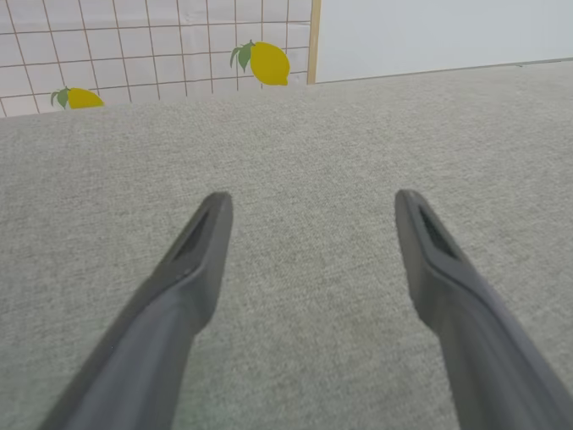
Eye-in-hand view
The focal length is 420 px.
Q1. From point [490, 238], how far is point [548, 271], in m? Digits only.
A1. 0.022

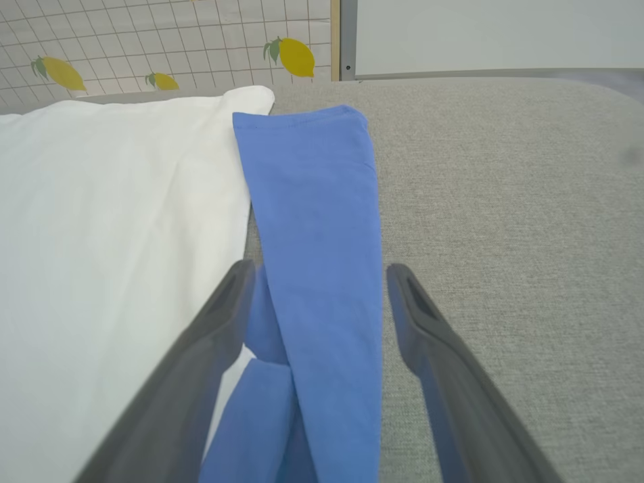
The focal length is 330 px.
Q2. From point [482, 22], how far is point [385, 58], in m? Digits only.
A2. 0.250

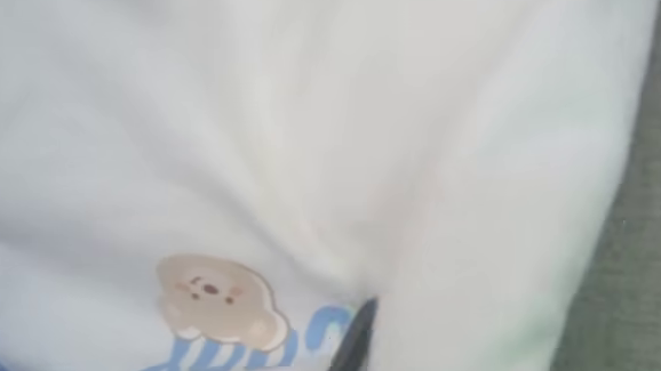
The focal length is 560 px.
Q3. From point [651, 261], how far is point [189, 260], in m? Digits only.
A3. 0.093

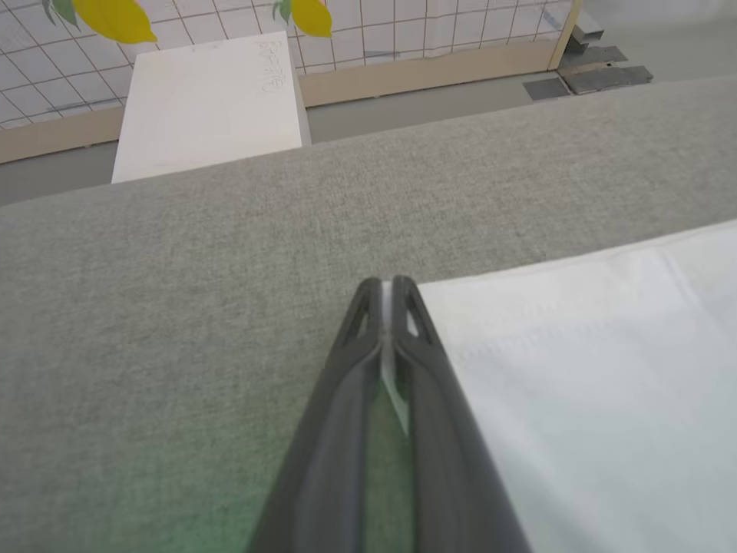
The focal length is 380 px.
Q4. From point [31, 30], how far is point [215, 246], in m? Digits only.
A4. 0.632

